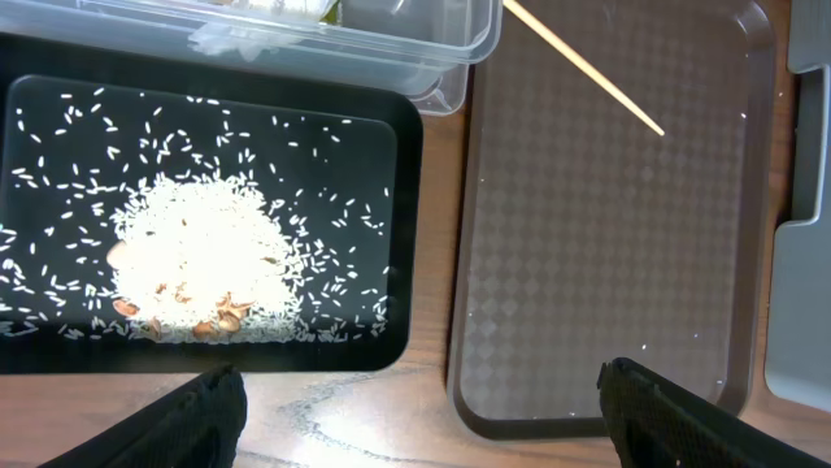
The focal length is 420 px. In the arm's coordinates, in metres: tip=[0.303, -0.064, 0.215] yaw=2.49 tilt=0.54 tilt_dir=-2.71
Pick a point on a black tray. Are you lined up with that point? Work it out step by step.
Black tray: pixel (47, 65)
Going straight down, the gripper lands at: (336, 284)
Offset right in the picture ≈ -0.178 m
Offset up in the picture ≈ 0.140 m
Picture right, in the arm's axes = (cos(yaw), sin(yaw)) = (cos(2.49), sin(2.49)) = (-0.795, 0.606)
Picture up, in the arm's axes = (-sin(yaw), cos(yaw)) = (-0.606, -0.795)
Move = offset right · picture right + offset up · picture up = -0.178 · (-0.795, 0.606) + 0.140 · (-0.606, -0.795) = (0.057, -0.219) m
New position = tip + move = (0.303, -0.064) + (0.057, -0.219) = (0.360, -0.283) m
Length of the move = √(0.057² + (-0.219)²) = 0.226 m
Lined up (within 0.02 m)? 0.226 ≥ 0.02, so no
